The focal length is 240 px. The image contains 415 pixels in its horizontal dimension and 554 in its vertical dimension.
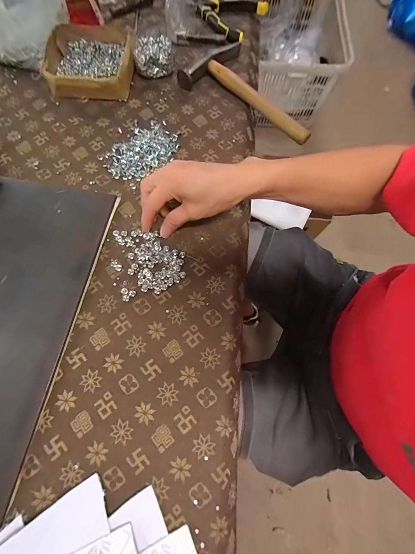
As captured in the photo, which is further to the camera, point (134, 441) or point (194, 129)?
point (194, 129)

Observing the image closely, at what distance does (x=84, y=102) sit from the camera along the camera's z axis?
421mm

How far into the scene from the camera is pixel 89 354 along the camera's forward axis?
30.3cm

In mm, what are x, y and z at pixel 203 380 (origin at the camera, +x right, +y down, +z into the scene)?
(-5, 124, 294)

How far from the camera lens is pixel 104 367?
0.979 ft

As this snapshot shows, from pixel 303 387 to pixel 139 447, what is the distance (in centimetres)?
27.8

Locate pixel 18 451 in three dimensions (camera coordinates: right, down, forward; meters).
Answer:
(-0.208, 0.192, 0.268)

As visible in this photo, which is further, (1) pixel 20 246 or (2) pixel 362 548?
(2) pixel 362 548

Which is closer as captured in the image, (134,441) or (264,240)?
(134,441)

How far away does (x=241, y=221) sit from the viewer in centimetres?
36.6

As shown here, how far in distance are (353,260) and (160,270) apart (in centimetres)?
103.3

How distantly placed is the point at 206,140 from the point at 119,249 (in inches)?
9.10

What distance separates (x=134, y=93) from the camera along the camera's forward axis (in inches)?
17.26

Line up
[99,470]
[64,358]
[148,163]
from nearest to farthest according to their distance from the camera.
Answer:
[99,470], [64,358], [148,163]

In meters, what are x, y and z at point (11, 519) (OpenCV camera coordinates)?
(-0.201, 0.248, 0.250)

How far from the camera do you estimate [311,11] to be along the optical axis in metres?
1.272

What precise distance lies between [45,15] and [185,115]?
290 mm

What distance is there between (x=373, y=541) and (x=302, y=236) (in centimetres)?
108.2

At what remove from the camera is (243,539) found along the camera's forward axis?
0.804 m

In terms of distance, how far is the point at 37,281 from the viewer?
32.6cm

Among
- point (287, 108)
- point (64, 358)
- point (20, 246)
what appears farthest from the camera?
point (287, 108)

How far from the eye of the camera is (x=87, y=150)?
1.297 ft

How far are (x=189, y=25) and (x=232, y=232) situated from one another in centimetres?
44.2
